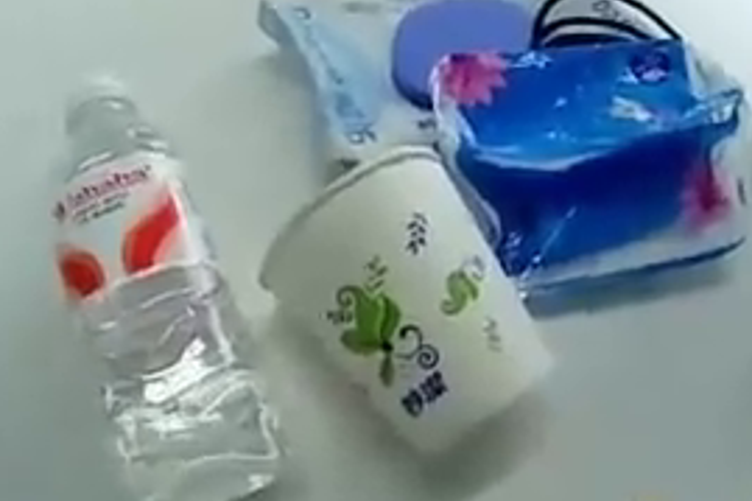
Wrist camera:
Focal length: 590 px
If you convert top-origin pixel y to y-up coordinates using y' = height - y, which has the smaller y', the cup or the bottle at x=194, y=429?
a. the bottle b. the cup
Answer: a. the bottle
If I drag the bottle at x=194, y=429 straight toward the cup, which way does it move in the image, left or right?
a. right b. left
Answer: a. right
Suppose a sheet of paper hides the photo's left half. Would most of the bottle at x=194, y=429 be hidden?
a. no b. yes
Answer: b. yes
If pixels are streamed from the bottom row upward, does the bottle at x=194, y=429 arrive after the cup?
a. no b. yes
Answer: a. no
